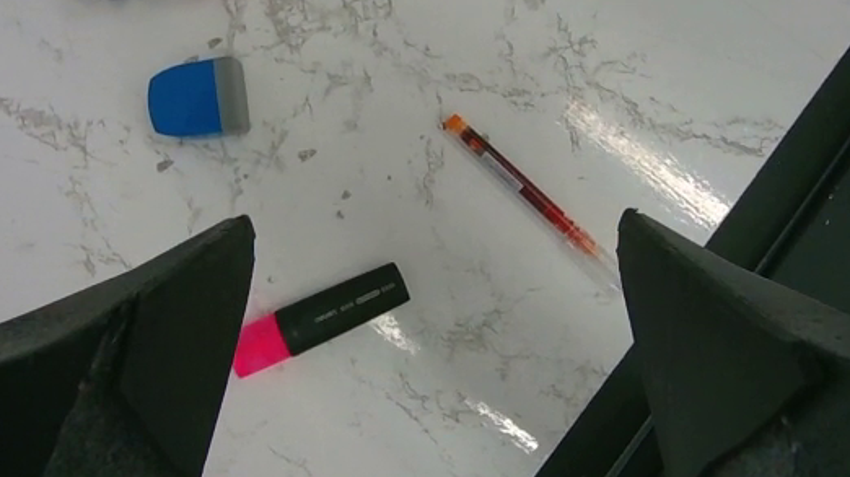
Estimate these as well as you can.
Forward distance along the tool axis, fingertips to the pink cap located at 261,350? 6 centimetres.
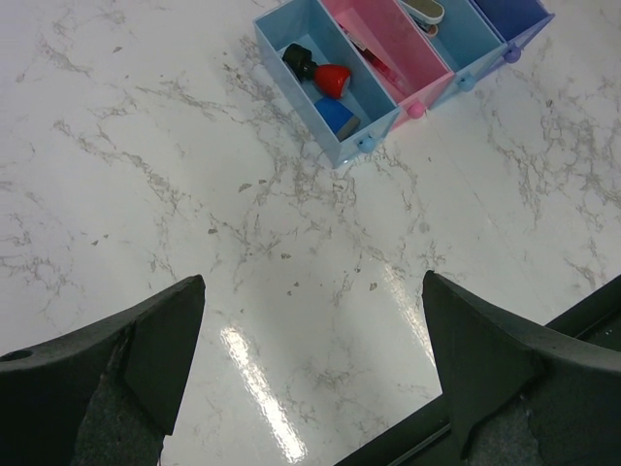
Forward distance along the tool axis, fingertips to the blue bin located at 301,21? 39 centimetres.
